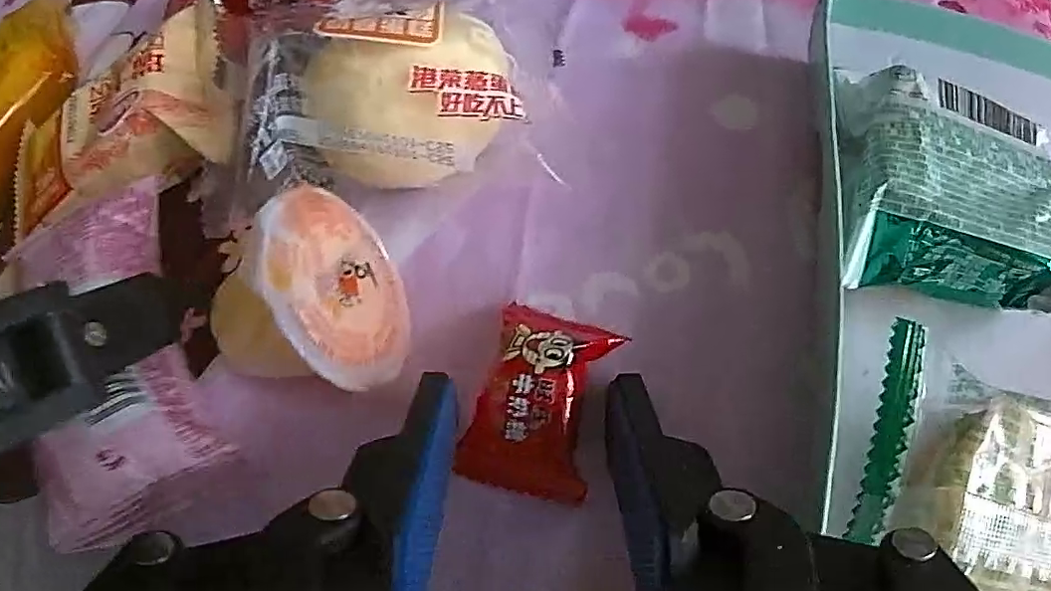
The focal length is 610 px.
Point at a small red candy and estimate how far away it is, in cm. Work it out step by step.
Pixel: (538, 404)
Opposite edges: (516, 493), (563, 320)
Apparent size = √((563 - 516)² + (493 - 320)²) = 179 px
Real size ≈ 3.7 cm
Distance = focal length · real size / apparent size = 610 · 3.7 / 179 = 12.6 cm
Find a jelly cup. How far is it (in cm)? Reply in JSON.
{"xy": [315, 294], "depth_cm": 12.1}
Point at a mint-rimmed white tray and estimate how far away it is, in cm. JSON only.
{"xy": [824, 123], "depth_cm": 13.5}
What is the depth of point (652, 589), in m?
0.072
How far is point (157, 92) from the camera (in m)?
0.154
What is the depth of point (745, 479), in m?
0.115
